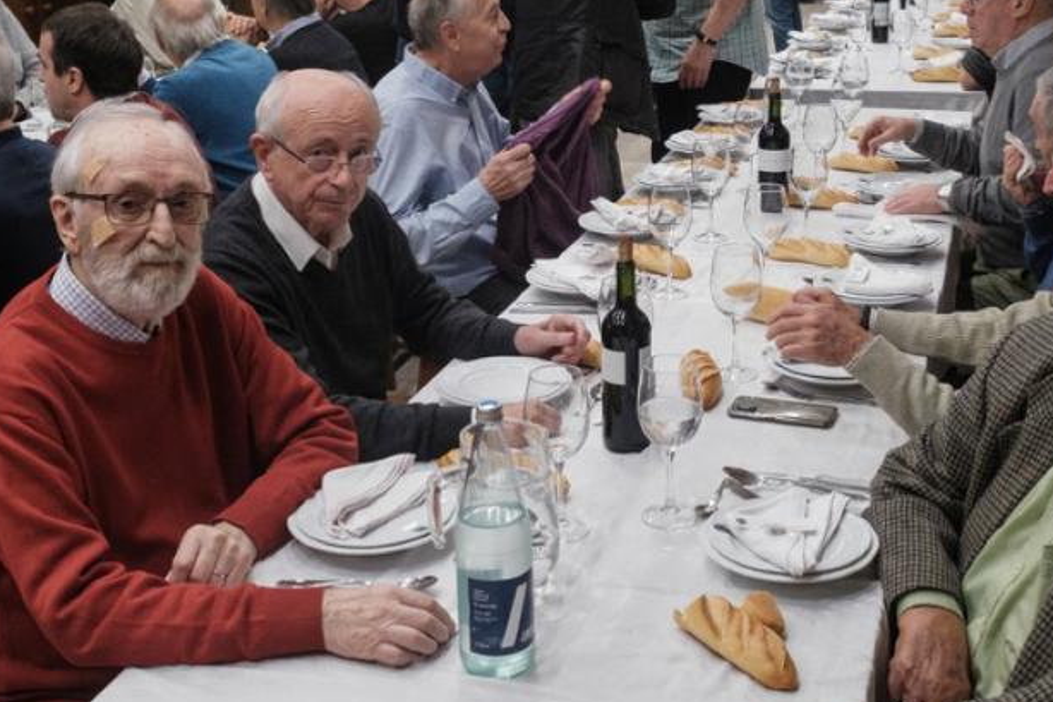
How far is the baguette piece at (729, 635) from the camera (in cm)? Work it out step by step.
Endpoints: (678, 607), (798, 688)
True size ≈ 15.5 cm
Size in the image = √((798 - 678)² + (688 - 607)²) = 145 px
Focal length ≈ 1430 px
Distance from the camera = focal length × true size / size in the image = 1430 × 15.5 / 145 = 152.9 cm
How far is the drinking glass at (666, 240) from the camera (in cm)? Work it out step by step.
Endpoints: (669, 188), (669, 283)
True size ≈ 20.0 cm
Size in the image = 283 - 188 = 95 px
Distance from the camera = focal length × true size / size in the image = 1430 × 20.0 / 95 = 301.1 cm
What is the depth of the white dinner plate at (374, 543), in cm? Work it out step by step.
Endpoints: (287, 524), (430, 528)
True size ≈ 17.5 cm
Size in the image = √((430 - 287)² + (528 - 524)²) = 143 px
Distance from the camera = focal length × true size / size in the image = 1430 × 17.5 / 143 = 175.0 cm
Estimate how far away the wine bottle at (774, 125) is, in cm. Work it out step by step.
Endpoints: (775, 78), (775, 184)
True size ≈ 25.1 cm
Size in the image = 184 - 78 = 106 px
Distance from the camera = focal length × true size / size in the image = 1430 × 25.1 / 106 = 338.6 cm
